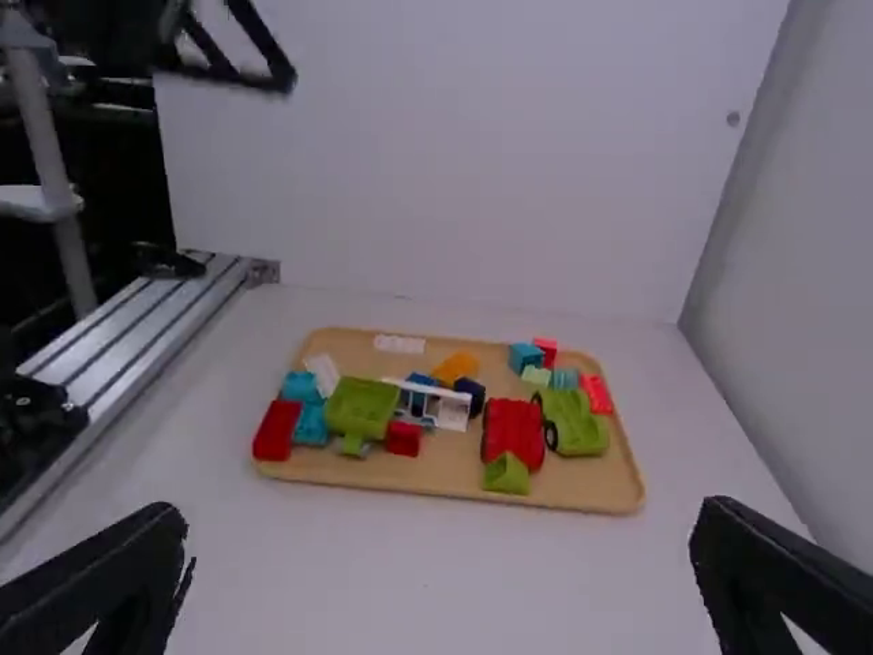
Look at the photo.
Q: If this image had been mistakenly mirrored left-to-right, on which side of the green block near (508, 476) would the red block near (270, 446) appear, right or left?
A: right
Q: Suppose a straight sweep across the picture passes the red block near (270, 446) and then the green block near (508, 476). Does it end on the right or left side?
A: right
